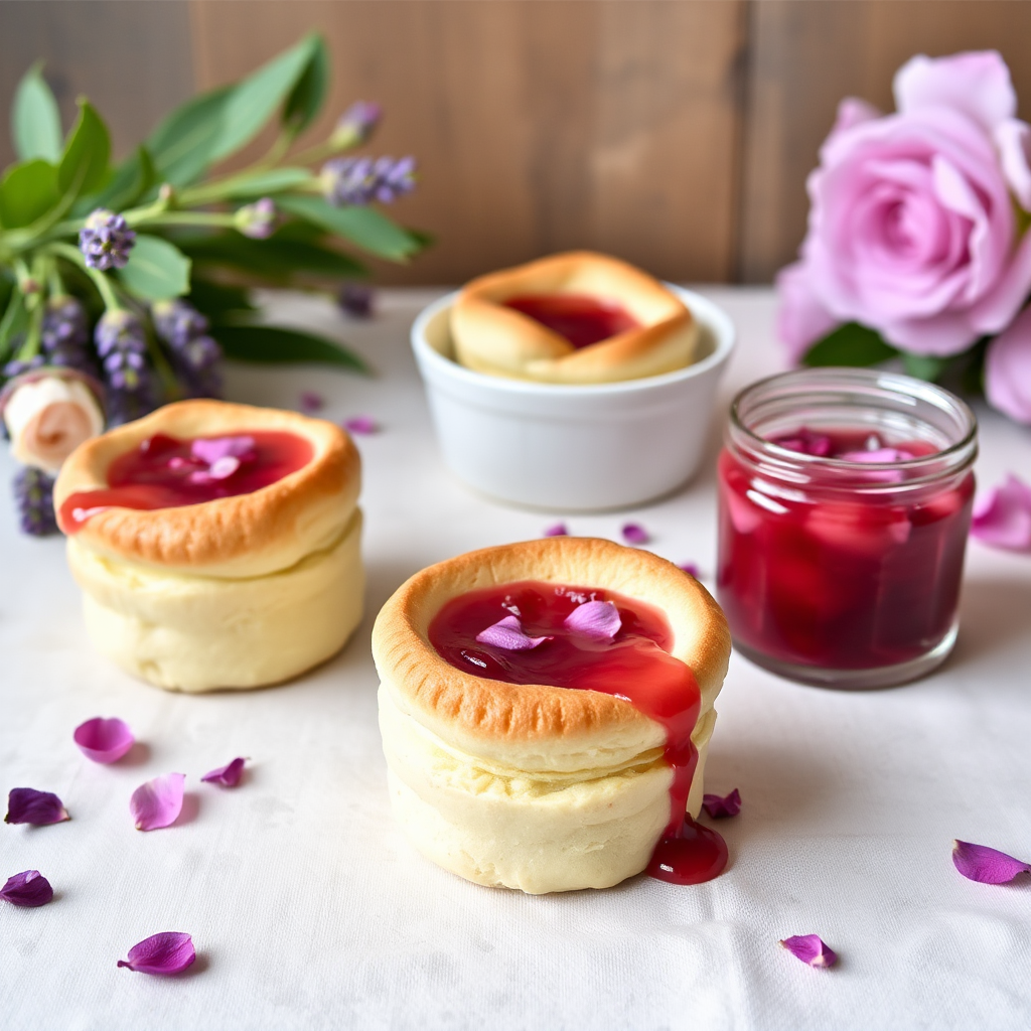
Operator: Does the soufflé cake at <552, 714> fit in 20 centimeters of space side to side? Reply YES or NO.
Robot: YES
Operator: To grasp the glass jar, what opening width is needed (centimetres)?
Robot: 6.2
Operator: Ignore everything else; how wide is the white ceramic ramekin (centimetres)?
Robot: 8.1
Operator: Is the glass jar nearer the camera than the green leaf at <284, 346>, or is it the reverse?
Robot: glass jar
